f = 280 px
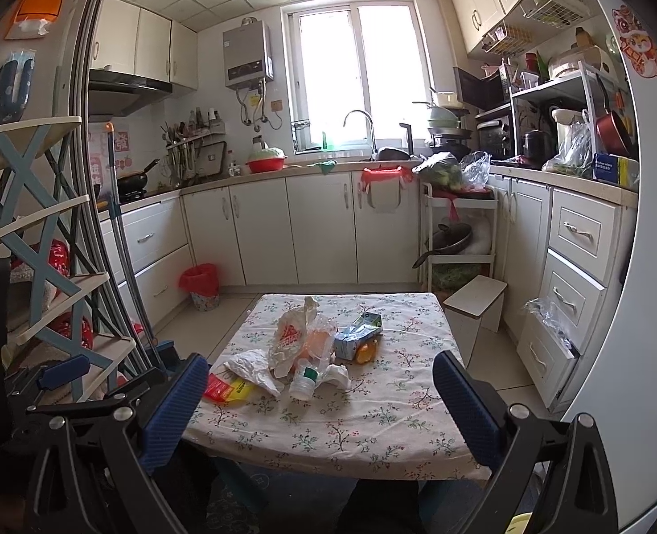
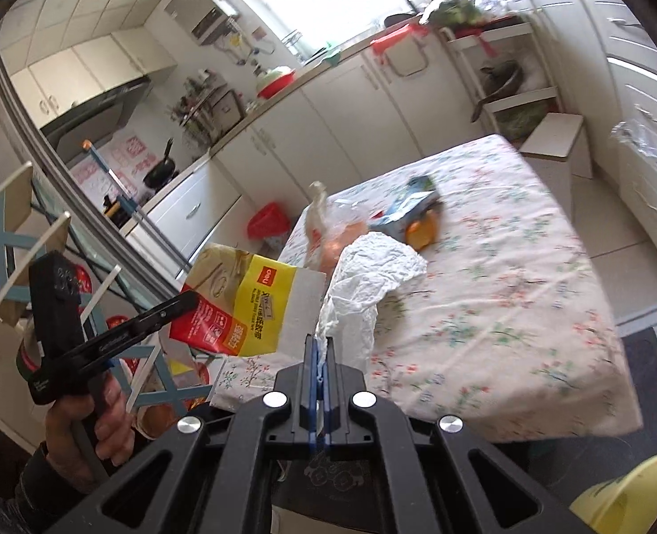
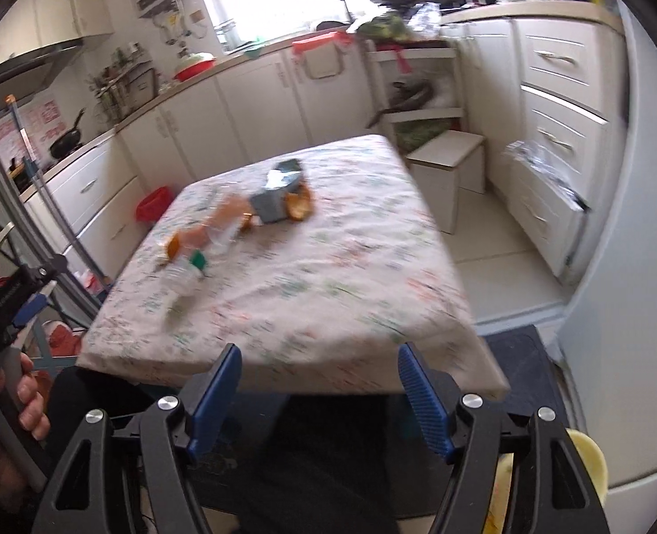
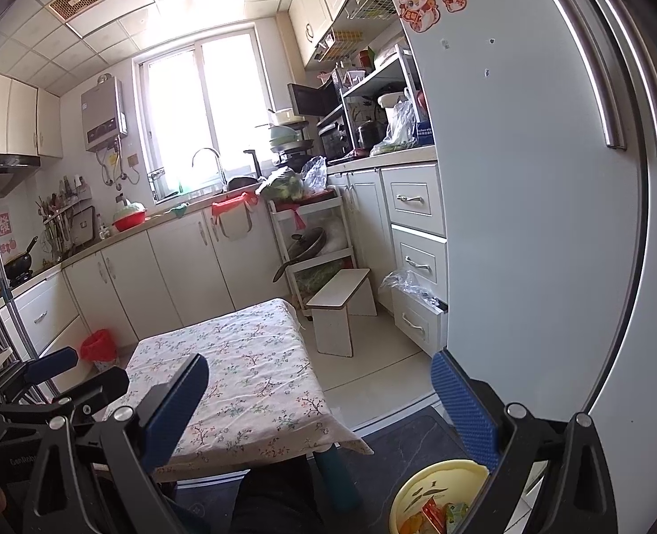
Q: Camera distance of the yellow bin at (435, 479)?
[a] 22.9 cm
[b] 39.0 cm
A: b
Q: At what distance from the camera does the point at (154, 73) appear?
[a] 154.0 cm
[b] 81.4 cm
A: a
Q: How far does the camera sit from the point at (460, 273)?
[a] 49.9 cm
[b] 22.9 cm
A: a
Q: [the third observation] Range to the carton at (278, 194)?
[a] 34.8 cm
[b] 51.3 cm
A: a
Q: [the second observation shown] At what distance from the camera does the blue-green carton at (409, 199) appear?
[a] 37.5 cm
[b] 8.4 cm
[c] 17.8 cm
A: a
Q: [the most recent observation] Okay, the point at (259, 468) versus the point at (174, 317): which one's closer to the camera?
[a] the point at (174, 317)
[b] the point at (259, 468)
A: b
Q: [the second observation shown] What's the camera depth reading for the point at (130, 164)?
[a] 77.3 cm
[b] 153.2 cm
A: b
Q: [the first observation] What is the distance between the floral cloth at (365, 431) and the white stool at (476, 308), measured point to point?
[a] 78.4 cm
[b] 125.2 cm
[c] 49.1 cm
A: a
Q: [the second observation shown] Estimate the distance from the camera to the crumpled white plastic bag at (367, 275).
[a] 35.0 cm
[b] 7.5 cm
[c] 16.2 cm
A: c
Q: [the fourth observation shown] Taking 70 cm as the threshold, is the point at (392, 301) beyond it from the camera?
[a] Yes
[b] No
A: a
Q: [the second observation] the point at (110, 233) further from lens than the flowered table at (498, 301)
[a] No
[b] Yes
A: b
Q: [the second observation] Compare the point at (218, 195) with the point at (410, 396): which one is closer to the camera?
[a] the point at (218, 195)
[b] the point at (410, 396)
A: b
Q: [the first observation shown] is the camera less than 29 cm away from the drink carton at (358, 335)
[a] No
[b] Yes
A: a
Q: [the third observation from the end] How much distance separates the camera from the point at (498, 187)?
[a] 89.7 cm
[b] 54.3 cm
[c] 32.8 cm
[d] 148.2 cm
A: c
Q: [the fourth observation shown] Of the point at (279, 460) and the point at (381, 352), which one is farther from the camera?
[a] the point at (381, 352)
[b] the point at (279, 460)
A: a
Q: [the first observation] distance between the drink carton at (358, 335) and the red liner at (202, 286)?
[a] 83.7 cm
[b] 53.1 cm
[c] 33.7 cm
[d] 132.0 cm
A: d
